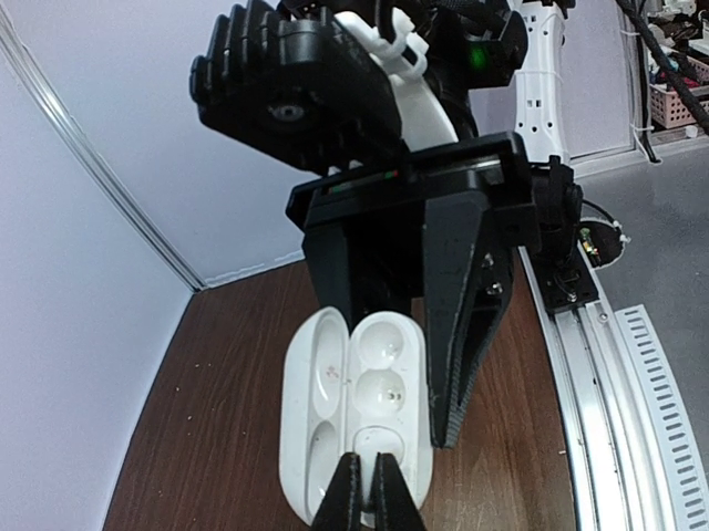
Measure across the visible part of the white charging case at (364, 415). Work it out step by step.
True span: about 4.2 cm
Edge pixels: (281, 415), (428, 415)
Apparent span = 428 - 281 = 147 px
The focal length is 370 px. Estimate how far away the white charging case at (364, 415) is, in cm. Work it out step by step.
Distance from the camera = focal length * true span / apparent span = 370 * 4.2 / 147 = 10.6 cm
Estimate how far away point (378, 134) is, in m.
0.089
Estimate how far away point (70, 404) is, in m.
0.494
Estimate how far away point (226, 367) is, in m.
0.589
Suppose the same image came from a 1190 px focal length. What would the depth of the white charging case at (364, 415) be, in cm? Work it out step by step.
Distance from the camera = focal length * true span / apparent span = 1190 * 4.2 / 147 = 34.0 cm
